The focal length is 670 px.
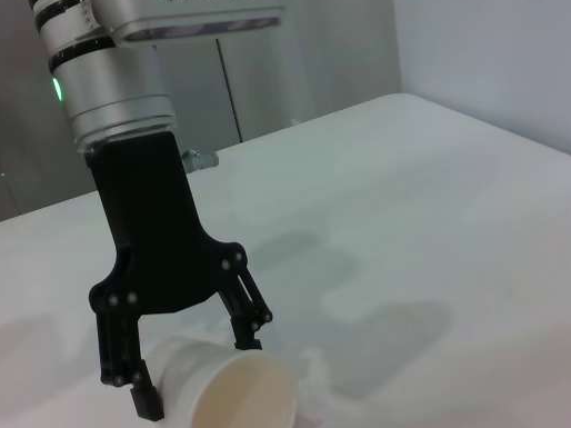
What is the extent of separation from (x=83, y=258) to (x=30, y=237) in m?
0.093

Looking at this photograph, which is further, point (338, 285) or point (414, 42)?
point (414, 42)

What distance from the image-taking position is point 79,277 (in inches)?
23.10

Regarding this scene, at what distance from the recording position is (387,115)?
80.0 centimetres

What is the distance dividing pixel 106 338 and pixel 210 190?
0.383 m

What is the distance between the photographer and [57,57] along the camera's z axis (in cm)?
30.4

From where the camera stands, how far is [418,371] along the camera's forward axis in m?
0.416

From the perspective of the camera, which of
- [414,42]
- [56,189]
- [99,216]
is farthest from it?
[56,189]

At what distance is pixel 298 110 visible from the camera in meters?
1.395

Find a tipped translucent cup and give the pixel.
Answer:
(231, 414)

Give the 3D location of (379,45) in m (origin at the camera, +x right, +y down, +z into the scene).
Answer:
(0.149, -0.268, 1.086)

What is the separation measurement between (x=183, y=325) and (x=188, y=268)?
0.582 ft

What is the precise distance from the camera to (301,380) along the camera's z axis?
0.426m

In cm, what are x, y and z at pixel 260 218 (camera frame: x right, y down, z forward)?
(-2.3, 0.4, 62.5)

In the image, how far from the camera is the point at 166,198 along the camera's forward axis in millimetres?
322

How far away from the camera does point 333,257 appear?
546 mm

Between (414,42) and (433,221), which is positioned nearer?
(433,221)

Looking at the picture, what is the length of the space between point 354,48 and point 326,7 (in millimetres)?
95
